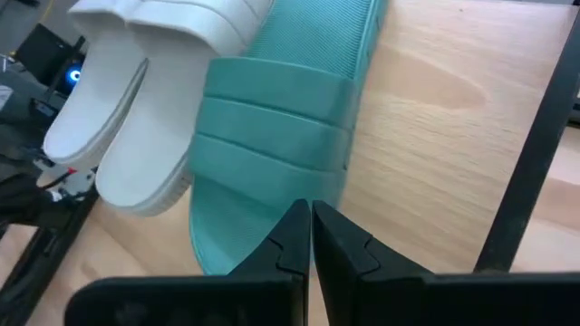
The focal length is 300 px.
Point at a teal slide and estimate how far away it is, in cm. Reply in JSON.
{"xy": [270, 149], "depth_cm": 15.0}
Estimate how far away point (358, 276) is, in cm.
6.0
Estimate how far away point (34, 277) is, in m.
0.47
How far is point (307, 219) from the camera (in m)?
0.09
